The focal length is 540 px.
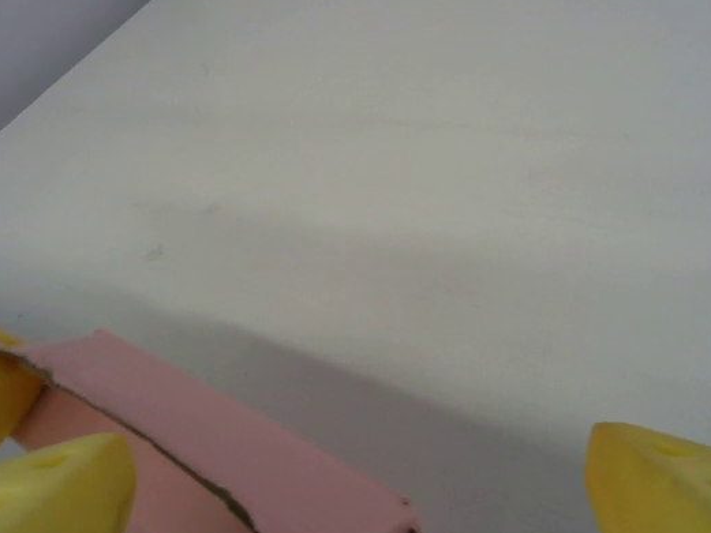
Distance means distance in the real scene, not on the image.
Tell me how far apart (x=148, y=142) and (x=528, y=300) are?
0.37 m

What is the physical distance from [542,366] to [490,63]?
25.9 centimetres

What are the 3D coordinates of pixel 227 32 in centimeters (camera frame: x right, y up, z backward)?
(-14.3, 26.2, -58.1)

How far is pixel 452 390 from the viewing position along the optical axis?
25.6 cm

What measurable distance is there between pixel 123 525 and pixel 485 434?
0.18 metres

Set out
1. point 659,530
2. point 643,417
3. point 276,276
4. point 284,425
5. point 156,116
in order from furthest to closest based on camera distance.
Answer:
point 156,116
point 276,276
point 284,425
point 643,417
point 659,530

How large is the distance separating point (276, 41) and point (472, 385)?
1.379 ft

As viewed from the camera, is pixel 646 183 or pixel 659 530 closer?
pixel 659 530

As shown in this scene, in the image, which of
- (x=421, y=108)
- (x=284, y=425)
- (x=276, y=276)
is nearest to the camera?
(x=284, y=425)

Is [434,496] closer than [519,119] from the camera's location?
Yes

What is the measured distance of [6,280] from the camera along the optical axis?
16.04 inches

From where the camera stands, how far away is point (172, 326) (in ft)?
1.08

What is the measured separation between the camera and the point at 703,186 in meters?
0.29

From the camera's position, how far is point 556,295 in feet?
0.89

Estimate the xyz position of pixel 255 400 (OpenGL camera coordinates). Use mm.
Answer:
(-52, -70, -282)

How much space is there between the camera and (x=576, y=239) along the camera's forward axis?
0.29 metres

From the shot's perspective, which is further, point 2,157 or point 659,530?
point 2,157

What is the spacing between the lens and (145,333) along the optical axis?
0.33m

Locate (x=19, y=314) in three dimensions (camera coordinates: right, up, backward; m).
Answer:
(-0.241, -0.034, -0.377)

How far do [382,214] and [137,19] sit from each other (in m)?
0.56

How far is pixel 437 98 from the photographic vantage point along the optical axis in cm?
39.9

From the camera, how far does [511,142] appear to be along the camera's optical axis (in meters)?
0.35

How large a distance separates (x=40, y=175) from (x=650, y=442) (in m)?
0.55
